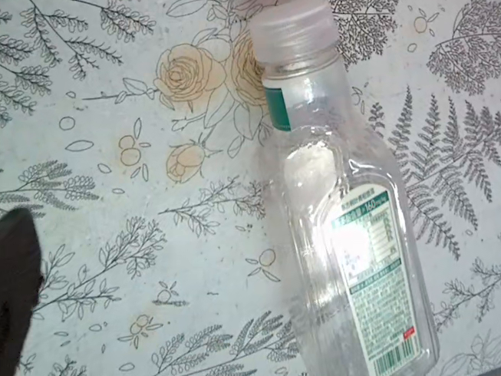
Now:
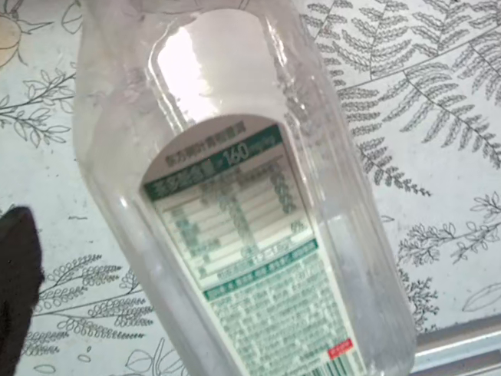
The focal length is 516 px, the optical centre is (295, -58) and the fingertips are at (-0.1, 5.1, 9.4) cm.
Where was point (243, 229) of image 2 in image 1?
[370, 249]
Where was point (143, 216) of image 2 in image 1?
[327, 239]
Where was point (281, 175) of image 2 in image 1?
[387, 219]
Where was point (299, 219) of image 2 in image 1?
[394, 245]
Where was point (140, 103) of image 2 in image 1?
[329, 176]
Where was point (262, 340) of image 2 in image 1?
[373, 323]
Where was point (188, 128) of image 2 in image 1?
[352, 189]
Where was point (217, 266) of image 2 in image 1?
[357, 272]
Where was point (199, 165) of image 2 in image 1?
[355, 210]
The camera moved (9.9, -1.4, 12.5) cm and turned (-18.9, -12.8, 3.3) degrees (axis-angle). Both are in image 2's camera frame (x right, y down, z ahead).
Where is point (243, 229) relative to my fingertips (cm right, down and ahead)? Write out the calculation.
Same point in image 1: (370, 249)
Lens distortion: small
Corrected for the turn = (370, 249) rotated by (18.9, 12.8, -3.3) degrees = (489, 53)
Parallax in x = 489 - 243 = 246 px
Pixels from centre = 489 - 295 = 194 px
Depth = (focal length * move right - pixels from centre * move ahead) / parallax = (516 * 9.9 - 194 * 12.5) / 246 = (5108.4 - 2425) / 246 = 2683.4 / 246 = 10.9 cm
Right of the camera: about -1.1 cm
Down from the camera: about 5.6 cm
From the fingertips = (right, down, depth) - fingertips = (-1.1, 5.6, 10.9) - (-0.1, 5.1, 9.4) = (-1.0, 0.5, 1.5) cm
Between the fingers? maybe
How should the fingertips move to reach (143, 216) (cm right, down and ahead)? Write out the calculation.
Same point in image 1: (327, 239)
Lens distortion: small
Corrected for the turn = (327, 239) rotated by (18.9, 12.8, -3.3) degrees = (447, 44)
Parallax in x = 447 - 143 = 304 px
Pixels from centre = 447 - 295 = 152 px
Depth = (focal length * move right - pixels from centre * move ahead) / parallax = (516 * 9.9 - 152 * 12.5) / 304 = (5108.4 - 1900) / 304 = 3208.4 / 304 = 10.6 cm
Right of the camera: about -3.1 cm
Down from the camera: about 5.2 cm
From the fingertips = (right, down, depth) - fingertips = (-3.1, 5.2, 10.6) - (-0.1, 5.1, 9.4) = (-3.0, 0.1, 1.2) cm
Between the fingers? maybe
